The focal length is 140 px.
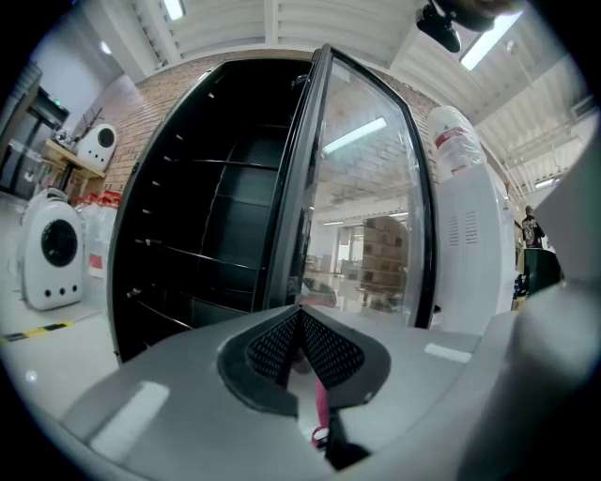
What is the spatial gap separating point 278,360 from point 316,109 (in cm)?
25.5

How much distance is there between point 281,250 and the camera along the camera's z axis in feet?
0.380

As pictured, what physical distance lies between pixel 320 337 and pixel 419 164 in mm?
460

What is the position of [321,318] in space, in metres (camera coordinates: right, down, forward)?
(0.014, 0.053, 0.085)

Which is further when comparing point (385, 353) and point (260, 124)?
point (260, 124)

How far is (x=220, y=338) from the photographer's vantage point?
0.178ft

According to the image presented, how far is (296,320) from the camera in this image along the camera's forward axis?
9.8 cm

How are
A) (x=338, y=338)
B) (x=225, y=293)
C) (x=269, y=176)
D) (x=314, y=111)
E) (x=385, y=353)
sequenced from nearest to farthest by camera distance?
(x=385, y=353), (x=338, y=338), (x=314, y=111), (x=225, y=293), (x=269, y=176)

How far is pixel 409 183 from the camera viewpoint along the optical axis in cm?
29.5

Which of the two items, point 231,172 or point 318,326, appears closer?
point 318,326

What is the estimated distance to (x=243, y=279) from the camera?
1.486 ft

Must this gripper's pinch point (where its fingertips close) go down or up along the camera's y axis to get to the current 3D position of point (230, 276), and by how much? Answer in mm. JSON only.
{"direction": "down", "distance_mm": 80}

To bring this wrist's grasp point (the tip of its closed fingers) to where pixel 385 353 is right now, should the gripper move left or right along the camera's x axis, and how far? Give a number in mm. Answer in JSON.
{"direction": "right", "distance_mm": 27}

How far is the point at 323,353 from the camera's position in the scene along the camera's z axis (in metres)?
0.075

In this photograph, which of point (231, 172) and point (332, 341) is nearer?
point (332, 341)

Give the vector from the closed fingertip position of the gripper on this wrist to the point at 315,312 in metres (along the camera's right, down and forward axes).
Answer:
(0.003, 0.001, -0.015)

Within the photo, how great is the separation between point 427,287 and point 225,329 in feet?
1.199

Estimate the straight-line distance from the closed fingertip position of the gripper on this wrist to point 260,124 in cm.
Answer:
74.0

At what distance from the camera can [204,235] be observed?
1.520 feet

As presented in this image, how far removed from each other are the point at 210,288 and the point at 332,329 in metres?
0.507

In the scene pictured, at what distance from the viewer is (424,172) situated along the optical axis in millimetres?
283

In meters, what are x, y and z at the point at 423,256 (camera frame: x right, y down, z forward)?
(0.275, 0.043, 0.259)

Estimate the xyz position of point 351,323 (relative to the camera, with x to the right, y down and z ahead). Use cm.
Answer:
(3.0, 5.0, 7.3)

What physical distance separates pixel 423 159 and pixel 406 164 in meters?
0.067

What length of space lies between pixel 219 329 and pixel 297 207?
0.105 m

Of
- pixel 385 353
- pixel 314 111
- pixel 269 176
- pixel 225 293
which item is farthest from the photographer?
pixel 269 176

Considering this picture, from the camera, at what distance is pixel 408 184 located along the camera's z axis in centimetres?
29.5
